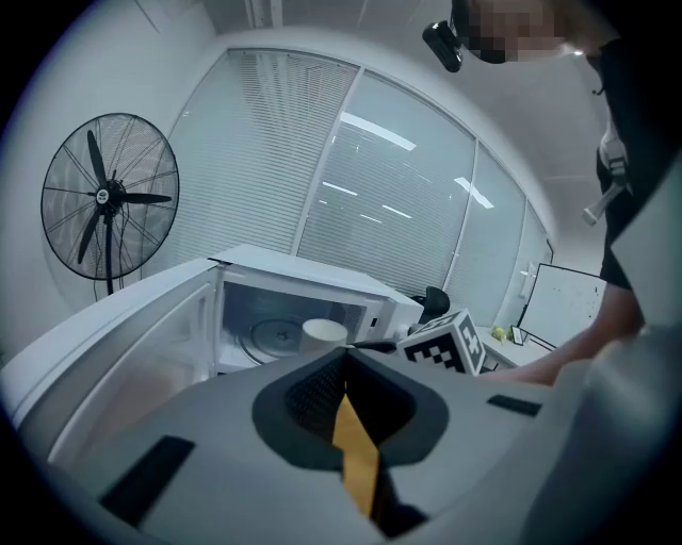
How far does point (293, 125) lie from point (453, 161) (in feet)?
3.716

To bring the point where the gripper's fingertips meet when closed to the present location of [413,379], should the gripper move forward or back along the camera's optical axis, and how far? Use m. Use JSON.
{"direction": "back", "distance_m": 0.051}

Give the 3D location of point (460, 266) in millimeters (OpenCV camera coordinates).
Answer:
(930, -36, 1100)

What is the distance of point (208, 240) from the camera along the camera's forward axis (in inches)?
29.88

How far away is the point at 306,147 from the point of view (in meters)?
0.764

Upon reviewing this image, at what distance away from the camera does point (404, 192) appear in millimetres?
910

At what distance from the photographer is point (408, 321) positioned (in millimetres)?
351

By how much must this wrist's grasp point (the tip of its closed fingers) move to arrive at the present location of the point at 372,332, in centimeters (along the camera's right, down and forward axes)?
(6.2, 9.0, 24.9)

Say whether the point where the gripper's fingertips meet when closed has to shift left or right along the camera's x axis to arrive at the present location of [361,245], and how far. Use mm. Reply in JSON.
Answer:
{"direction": "right", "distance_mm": 105}

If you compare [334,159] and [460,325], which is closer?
[460,325]

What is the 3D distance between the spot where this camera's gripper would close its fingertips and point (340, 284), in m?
0.201

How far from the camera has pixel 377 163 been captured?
84.6cm

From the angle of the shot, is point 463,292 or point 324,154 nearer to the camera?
point 324,154

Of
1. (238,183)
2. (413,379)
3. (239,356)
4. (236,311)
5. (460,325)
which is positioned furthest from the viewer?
(238,183)

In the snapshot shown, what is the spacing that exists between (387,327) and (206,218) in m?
1.049

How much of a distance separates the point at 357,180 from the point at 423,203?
0.464 metres

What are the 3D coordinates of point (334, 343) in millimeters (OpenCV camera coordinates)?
(-13, 115, 242)

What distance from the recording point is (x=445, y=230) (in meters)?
1.017

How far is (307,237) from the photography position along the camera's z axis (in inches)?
34.03

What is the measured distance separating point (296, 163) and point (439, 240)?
1.037 m

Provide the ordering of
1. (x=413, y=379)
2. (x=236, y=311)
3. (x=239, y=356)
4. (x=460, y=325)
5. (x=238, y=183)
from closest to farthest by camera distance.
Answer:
(x=413, y=379) → (x=460, y=325) → (x=239, y=356) → (x=236, y=311) → (x=238, y=183)

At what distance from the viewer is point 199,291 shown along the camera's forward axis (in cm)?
15.9

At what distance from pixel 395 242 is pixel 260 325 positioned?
2.797 feet

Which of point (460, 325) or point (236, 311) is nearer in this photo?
point (460, 325)

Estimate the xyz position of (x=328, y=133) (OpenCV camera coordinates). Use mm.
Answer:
(-79, -802, 765)

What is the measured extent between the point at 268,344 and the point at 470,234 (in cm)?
147.0

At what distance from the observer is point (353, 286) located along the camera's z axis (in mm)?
321
